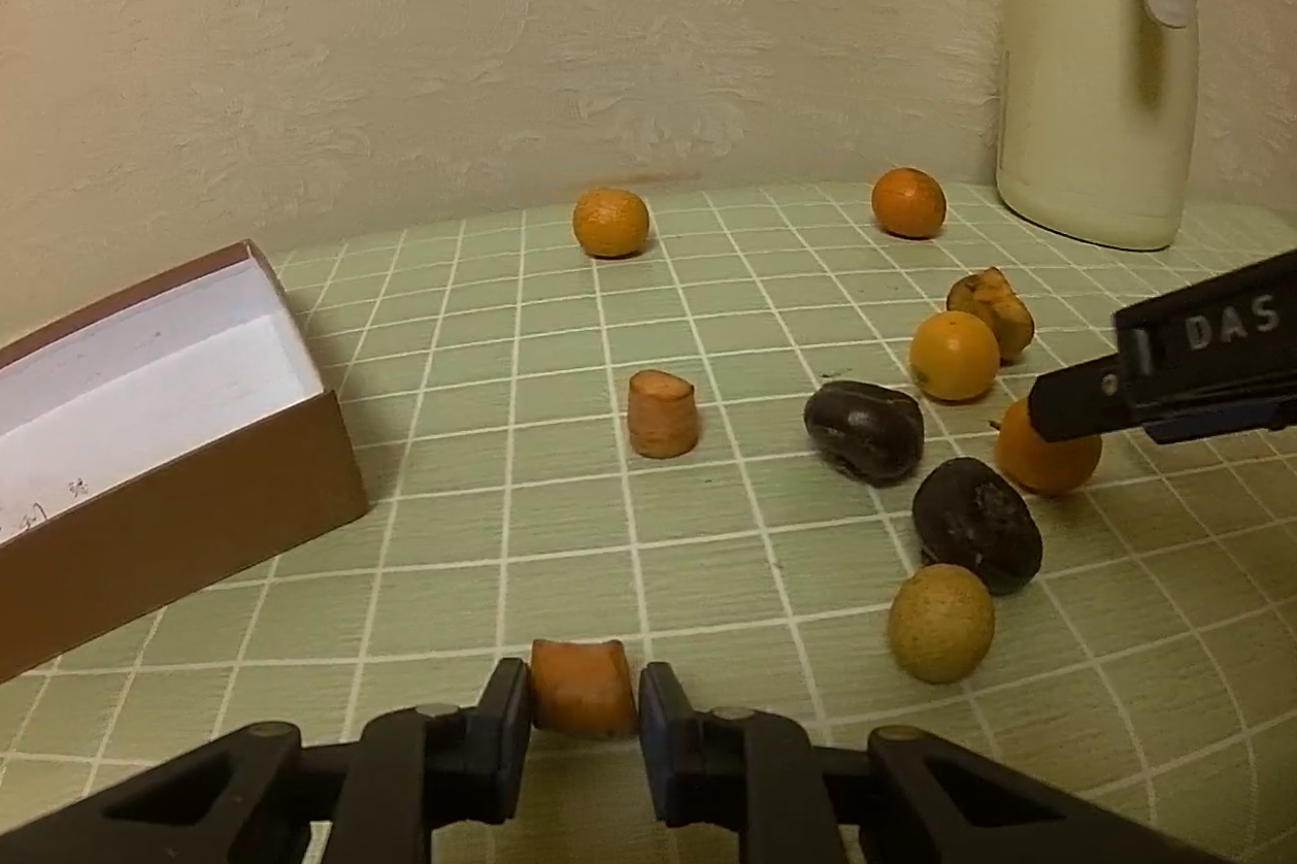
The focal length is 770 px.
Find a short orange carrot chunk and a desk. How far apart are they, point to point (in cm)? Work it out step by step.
Short orange carrot chunk: pixel (580, 698), depth ~ 14.4 cm
Desk: pixel (453, 458), depth ~ 26.4 cm
Difference across the image ~ 6.9 cm
Depth difference = 26.4 - 14.4 = 12.0 cm
Straight-line distance = sqrt(difference across the image**2 + depth difference**2) = sqrt(6.9**2 + 12.0**2) = 13.8 cm
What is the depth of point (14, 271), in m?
0.463
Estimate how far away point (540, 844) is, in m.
0.150
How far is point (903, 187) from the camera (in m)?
0.367
